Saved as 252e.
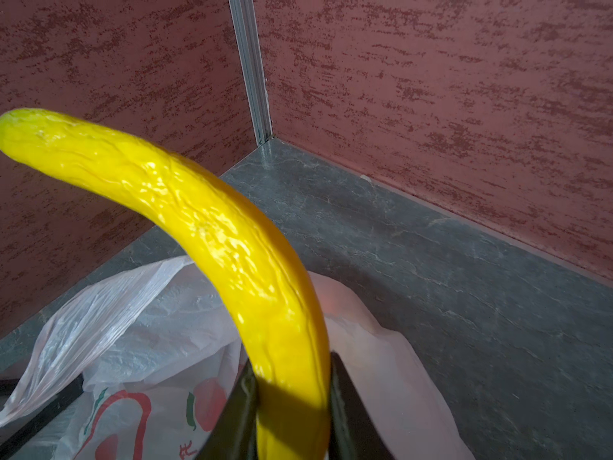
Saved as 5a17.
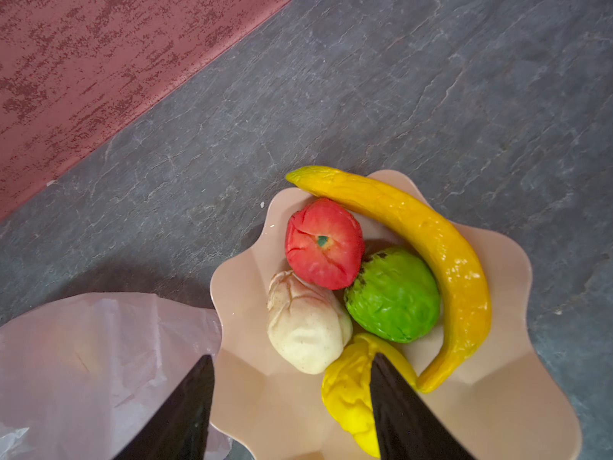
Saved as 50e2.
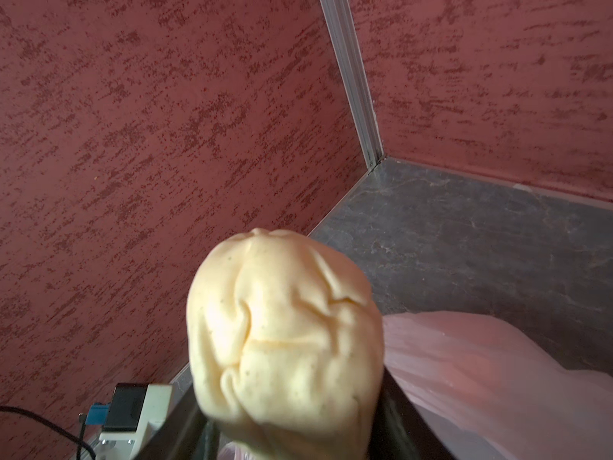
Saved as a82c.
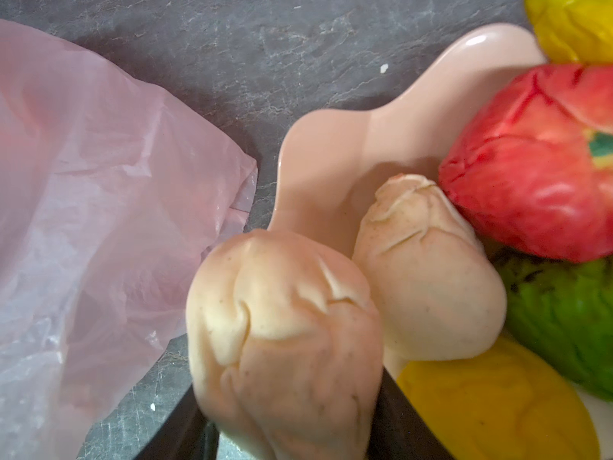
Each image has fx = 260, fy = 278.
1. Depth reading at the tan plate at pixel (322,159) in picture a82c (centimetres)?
14.0
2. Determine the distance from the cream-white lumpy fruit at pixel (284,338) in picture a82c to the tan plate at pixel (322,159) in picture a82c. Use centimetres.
9.7
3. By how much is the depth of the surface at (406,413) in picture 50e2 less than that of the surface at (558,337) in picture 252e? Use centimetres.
27.7
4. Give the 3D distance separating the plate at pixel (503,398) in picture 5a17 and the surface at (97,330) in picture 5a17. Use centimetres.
31.2
